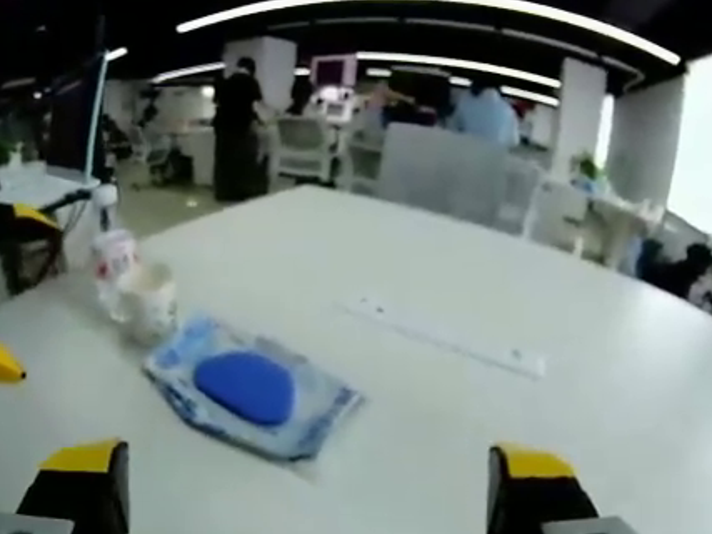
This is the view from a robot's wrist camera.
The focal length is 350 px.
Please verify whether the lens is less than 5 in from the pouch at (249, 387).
No

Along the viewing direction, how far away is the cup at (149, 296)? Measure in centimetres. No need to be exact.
Around 32 cm.

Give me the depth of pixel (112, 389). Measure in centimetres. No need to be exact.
About 28 cm.

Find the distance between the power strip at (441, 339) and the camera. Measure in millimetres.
Roughly 445 mm.

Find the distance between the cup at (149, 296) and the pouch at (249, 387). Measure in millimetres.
approx 143 mm

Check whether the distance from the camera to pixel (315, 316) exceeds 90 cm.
No

